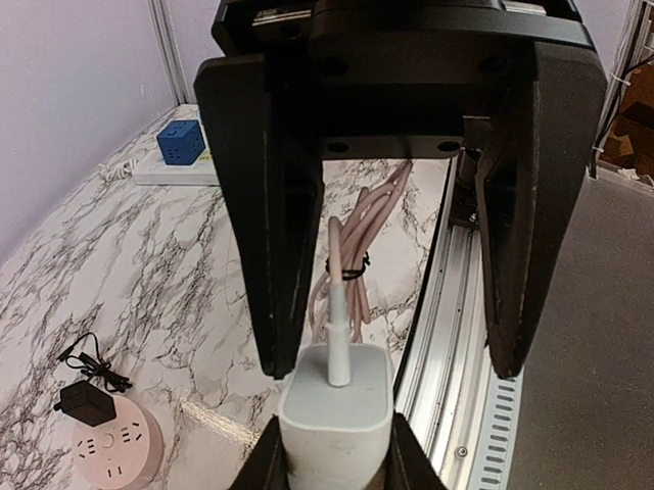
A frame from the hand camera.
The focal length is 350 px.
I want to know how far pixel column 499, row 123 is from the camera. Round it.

Pixel column 499, row 123 sits about 9 centimetres away.

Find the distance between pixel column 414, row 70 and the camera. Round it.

Close to 8 centimetres.

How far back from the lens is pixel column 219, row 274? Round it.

It's about 42 centimetres away.

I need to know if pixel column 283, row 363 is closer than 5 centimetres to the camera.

No

